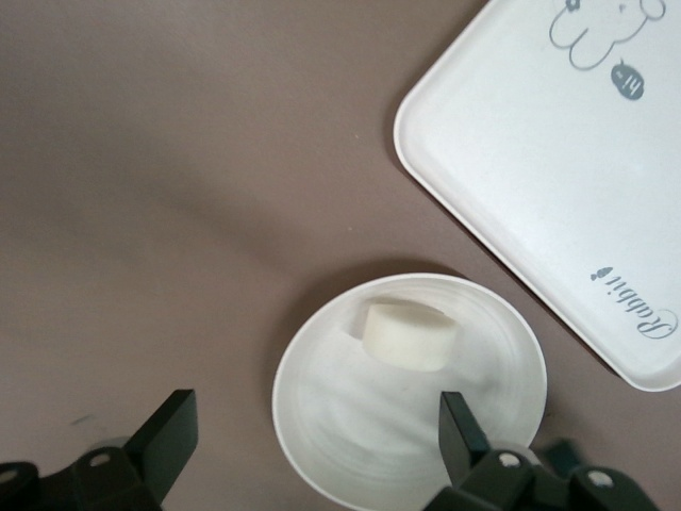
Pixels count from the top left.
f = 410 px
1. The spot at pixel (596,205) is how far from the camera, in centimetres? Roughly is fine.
29cm
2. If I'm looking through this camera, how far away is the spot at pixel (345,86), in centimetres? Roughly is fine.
26cm
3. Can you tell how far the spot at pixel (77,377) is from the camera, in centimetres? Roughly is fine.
30cm
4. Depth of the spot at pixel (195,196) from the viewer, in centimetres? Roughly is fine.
27cm
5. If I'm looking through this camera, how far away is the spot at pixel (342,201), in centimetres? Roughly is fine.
28cm
